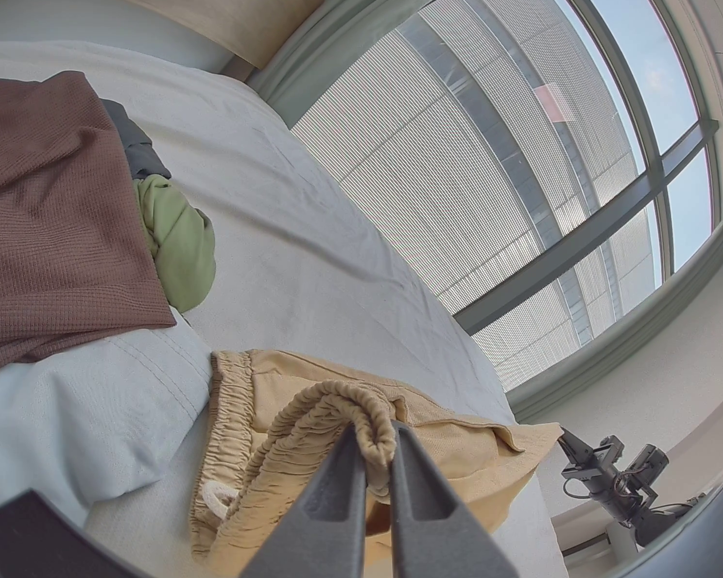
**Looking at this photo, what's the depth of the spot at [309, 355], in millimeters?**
283

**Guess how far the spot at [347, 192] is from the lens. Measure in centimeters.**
109.9

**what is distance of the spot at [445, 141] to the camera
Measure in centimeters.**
98.7

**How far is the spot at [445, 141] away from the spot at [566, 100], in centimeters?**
68.2

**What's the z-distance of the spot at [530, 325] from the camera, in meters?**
1.344

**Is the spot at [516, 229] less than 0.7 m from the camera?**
no

